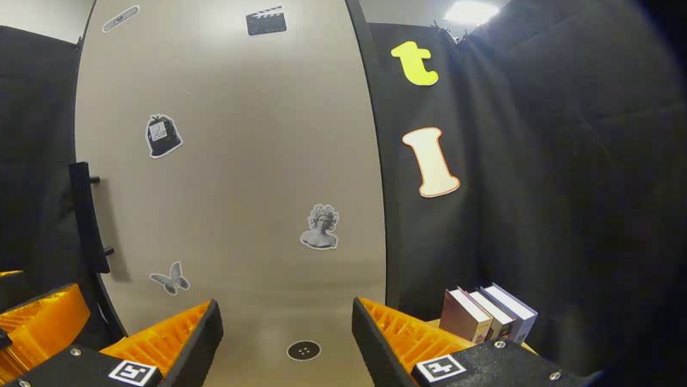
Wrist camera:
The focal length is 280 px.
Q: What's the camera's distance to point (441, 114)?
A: Looks like 110.3 centimeters.
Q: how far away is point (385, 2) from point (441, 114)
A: My estimate is 83.8 centimeters.
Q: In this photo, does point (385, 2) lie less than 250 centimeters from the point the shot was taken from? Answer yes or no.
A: yes
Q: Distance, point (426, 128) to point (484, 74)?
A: My estimate is 43.5 centimeters.
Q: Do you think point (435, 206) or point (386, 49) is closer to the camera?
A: Point (435, 206), I think.
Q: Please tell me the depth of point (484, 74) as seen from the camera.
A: The depth is 101.7 centimeters.
